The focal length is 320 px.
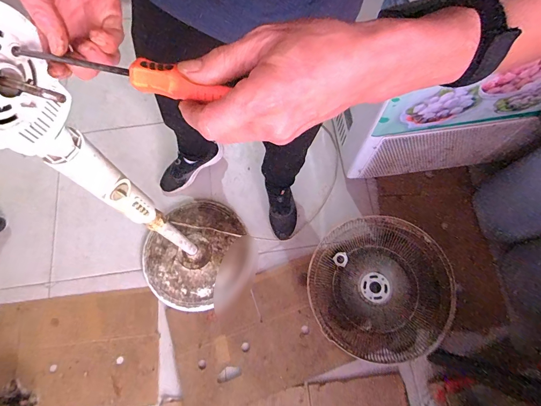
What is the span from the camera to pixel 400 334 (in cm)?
99.3

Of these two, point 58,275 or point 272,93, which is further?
point 58,275

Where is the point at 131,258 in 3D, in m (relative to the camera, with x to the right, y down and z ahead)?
(-0.494, 0.197, 1.139)

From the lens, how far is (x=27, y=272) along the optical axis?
110.0 cm

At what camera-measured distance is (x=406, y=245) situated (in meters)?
1.09

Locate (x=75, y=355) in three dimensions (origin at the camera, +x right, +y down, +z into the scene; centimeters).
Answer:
(-61.3, 48.1, 101.1)

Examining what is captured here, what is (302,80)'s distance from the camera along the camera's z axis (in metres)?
0.21

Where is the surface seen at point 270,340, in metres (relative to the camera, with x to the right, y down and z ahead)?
(0.001, 0.435, 1.015)

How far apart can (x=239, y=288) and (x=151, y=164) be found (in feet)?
1.93

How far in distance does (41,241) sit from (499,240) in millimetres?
1437

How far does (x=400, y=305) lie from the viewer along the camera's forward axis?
103.6 centimetres

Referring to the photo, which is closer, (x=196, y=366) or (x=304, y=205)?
(x=196, y=366)

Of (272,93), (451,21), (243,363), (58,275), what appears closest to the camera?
(272,93)

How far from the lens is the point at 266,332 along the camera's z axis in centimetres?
102.8

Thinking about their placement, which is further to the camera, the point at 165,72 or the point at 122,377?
the point at 122,377

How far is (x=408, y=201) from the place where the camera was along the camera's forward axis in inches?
45.95

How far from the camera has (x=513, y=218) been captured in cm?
82.2

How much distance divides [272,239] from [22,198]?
0.96 meters

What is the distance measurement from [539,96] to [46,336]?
1581 mm

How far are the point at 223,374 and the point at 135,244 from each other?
540 mm

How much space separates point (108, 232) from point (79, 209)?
5.81 inches

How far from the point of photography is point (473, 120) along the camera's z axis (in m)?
0.88

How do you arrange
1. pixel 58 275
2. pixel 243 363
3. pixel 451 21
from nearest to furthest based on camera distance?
1. pixel 451 21
2. pixel 243 363
3. pixel 58 275
